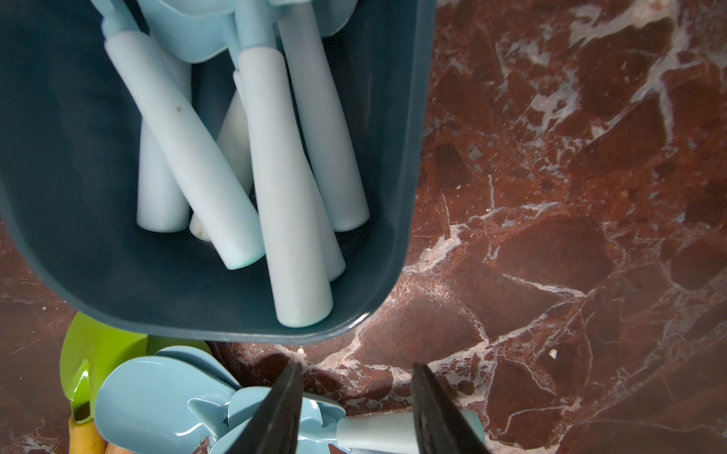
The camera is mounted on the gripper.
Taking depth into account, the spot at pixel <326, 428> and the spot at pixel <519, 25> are 27.5 cm apart.
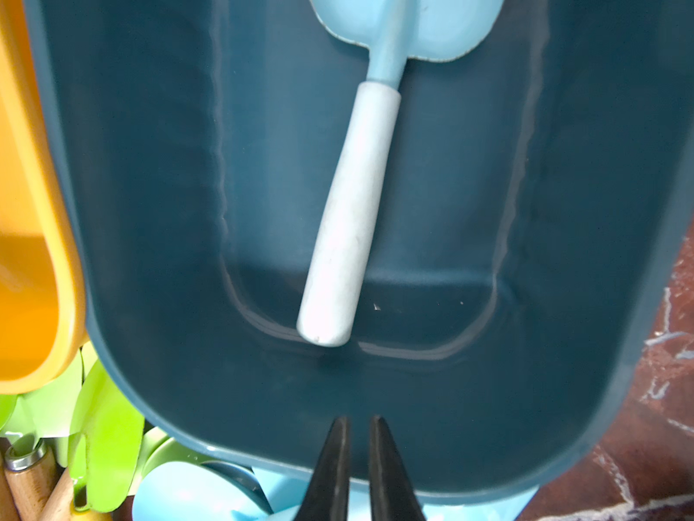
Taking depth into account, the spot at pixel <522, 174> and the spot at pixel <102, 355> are 17.4 cm apart.
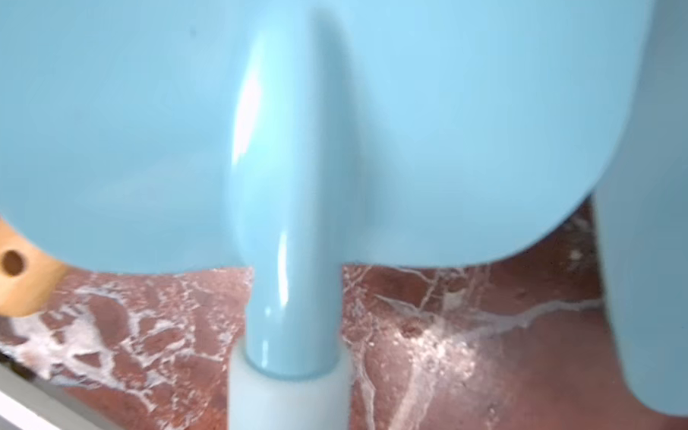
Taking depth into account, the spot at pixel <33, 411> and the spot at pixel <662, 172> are 20.1 cm apart.
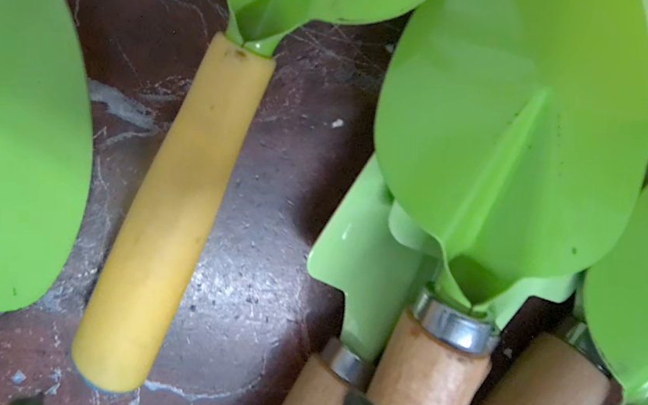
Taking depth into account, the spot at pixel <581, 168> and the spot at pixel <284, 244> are 8.3 cm apart.
